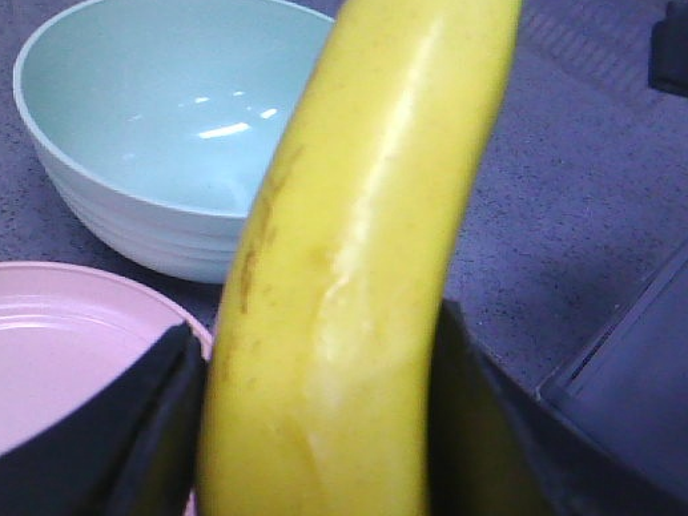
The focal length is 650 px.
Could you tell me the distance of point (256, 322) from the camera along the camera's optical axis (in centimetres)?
10.3

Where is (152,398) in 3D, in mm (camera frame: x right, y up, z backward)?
(-27, -20, -94)

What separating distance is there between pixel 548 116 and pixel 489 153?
91 mm

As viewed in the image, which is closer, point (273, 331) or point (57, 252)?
point (273, 331)

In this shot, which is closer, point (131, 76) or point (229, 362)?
point (229, 362)

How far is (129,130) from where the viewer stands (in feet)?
1.280

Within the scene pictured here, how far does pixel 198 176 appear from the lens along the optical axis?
40.1 cm

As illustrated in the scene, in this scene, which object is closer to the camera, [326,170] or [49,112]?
[326,170]

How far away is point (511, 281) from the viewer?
40.5 centimetres

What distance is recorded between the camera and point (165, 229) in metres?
0.269

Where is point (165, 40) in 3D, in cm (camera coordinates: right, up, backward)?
(-10.8, 13.2, -39.0)

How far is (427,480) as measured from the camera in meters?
0.110

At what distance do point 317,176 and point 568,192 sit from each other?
0.412 m

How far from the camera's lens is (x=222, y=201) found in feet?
1.283

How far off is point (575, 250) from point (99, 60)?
31.9 cm

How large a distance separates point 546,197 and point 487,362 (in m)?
0.393

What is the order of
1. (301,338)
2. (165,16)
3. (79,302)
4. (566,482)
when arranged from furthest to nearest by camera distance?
(165,16), (79,302), (301,338), (566,482)

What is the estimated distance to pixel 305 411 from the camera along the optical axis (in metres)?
0.097

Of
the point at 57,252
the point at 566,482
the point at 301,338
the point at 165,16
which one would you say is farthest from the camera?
the point at 165,16

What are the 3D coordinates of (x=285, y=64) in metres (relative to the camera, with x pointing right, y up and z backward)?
(-0.036, 0.121, -0.402)

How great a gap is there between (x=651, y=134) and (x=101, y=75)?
17.61 inches

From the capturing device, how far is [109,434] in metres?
0.083

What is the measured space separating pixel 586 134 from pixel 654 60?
0.355 metres
